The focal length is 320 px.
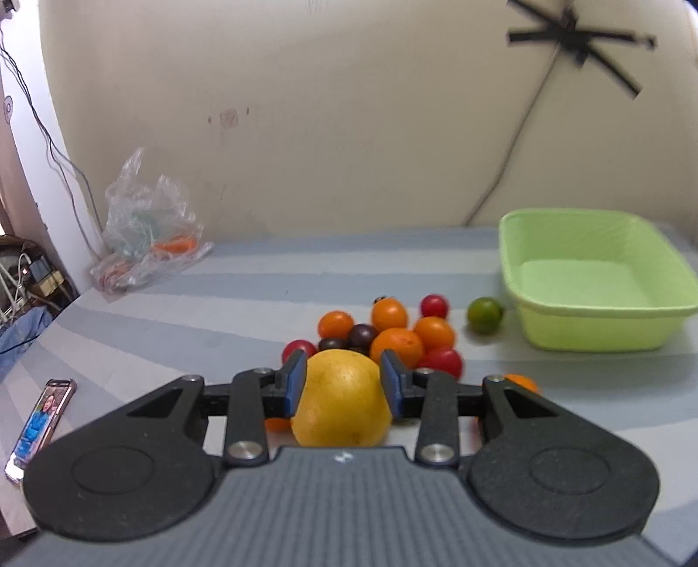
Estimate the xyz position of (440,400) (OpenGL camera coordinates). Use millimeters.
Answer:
(26, -32, -78)

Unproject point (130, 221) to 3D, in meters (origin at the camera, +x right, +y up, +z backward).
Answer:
(-0.418, 0.116, -0.544)

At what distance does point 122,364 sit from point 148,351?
0.040 metres

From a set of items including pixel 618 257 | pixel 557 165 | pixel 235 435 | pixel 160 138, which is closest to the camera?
pixel 235 435

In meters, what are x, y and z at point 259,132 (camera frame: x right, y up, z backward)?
(-0.125, 0.229, -0.461)

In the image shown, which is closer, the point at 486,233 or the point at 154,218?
the point at 486,233

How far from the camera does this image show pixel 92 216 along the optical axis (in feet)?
2.324

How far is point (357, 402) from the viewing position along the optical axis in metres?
0.137

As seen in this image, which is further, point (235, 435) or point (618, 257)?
point (618, 257)

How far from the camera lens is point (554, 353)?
0.196 meters

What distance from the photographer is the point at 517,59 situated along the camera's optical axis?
29.1 centimetres

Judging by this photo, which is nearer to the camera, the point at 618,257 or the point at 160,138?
the point at 618,257

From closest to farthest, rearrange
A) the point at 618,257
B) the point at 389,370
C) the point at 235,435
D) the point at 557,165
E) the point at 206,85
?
the point at 235,435
the point at 389,370
the point at 618,257
the point at 557,165
the point at 206,85

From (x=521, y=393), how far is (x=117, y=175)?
824 millimetres

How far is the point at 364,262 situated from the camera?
398 mm

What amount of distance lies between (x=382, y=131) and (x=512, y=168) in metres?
0.184

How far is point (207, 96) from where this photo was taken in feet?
1.464

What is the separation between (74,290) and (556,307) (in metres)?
1.003

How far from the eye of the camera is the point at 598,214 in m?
0.259

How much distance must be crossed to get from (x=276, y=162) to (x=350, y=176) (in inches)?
4.85

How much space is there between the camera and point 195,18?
366mm

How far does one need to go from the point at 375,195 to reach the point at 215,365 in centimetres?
32.1

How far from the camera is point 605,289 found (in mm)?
234
